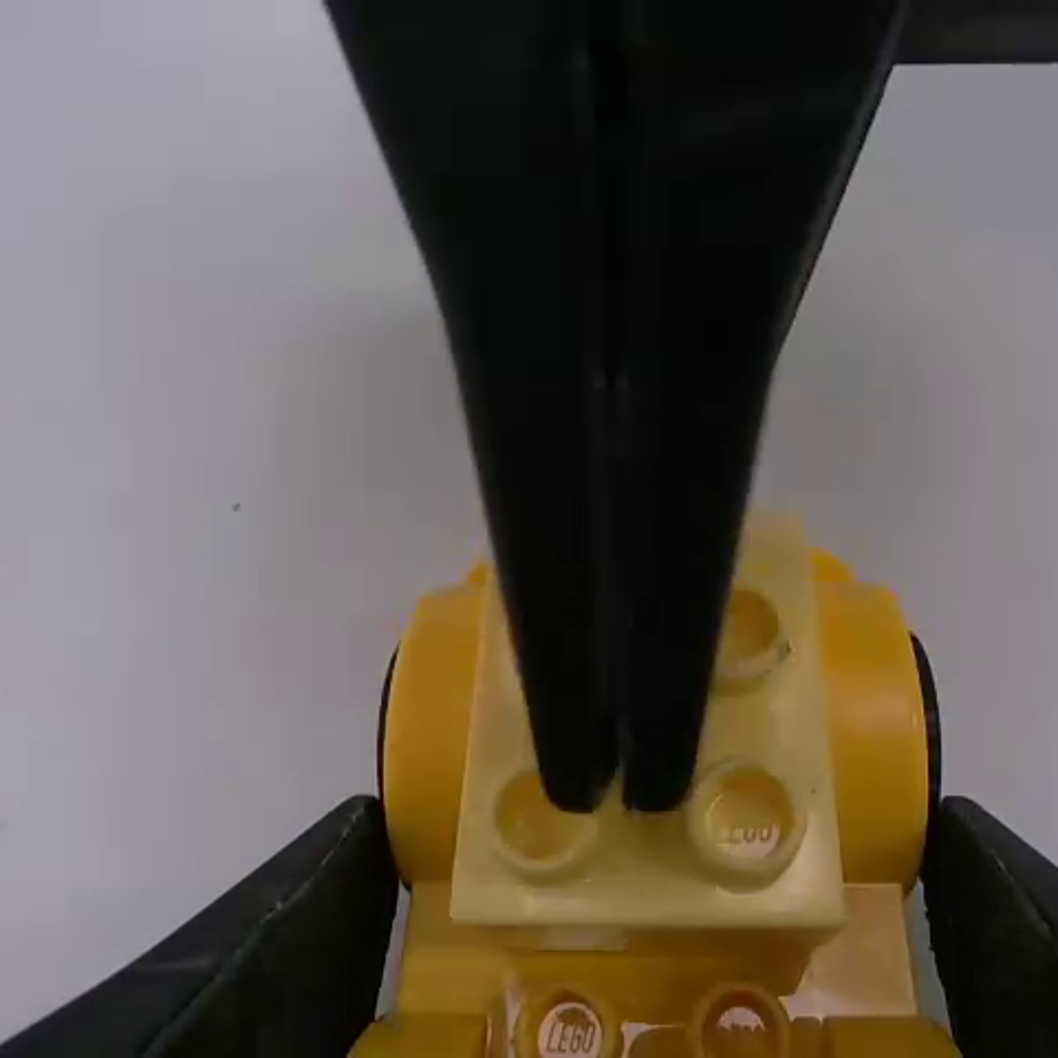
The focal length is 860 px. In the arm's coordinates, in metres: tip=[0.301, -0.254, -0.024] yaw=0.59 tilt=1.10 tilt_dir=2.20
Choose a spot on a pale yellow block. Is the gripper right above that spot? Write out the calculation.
Pale yellow block: at (642, 887)
Spot straight below the gripper: (651, 849)
Offset right in the picture ~ 0.001 m
Offset up in the picture ~ -0.009 m
Picture right, in the arm's axes = (cos(yaw), sin(yaw)) = (cos(0.59), sin(0.59)) = (0.831, 0.556)
Picture up, in the arm's axes = (-sin(yaw), cos(yaw)) = (-0.556, 0.831)
Move = offset right * picture right + offset up * picture up = 0.001 * (0.831, 0.556) + (-0.009) * (-0.556, 0.831) = (0.006, -0.007) m
Goal = tip + move = (0.301, -0.254) + (0.006, -0.007) = (0.307, -0.261) m
Length of the move = sqrt(0.006**2 + (-0.007)**2) = 0.009 m
Lined up (within 0.02 m)? 0.009 < 0.02, so yes
